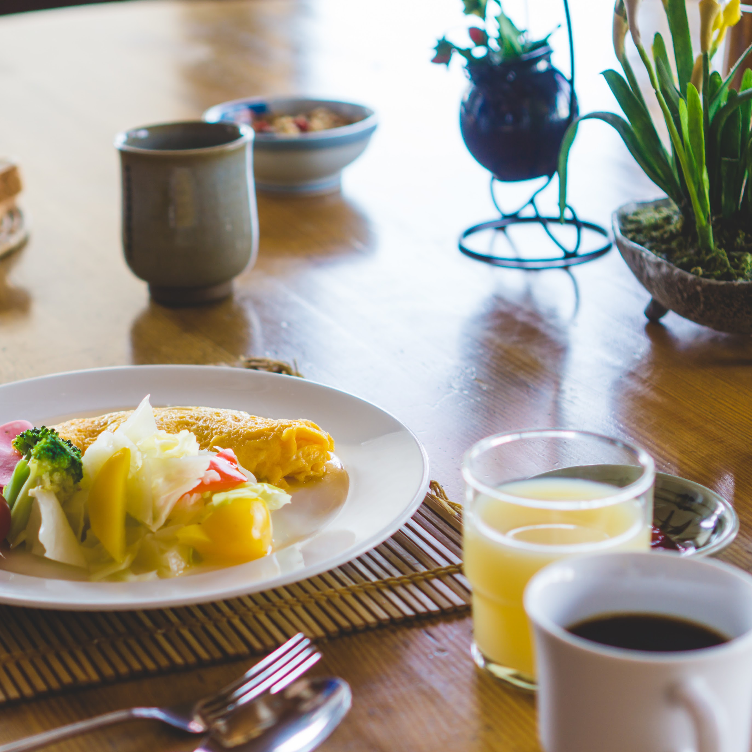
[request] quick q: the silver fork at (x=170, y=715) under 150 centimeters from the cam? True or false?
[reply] True
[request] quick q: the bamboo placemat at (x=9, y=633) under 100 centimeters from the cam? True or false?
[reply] True
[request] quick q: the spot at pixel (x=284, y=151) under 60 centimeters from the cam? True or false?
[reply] False
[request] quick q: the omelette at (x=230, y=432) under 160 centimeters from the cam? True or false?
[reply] True
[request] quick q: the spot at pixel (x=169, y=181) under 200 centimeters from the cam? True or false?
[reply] True
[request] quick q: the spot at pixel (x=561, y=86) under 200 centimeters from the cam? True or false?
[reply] True
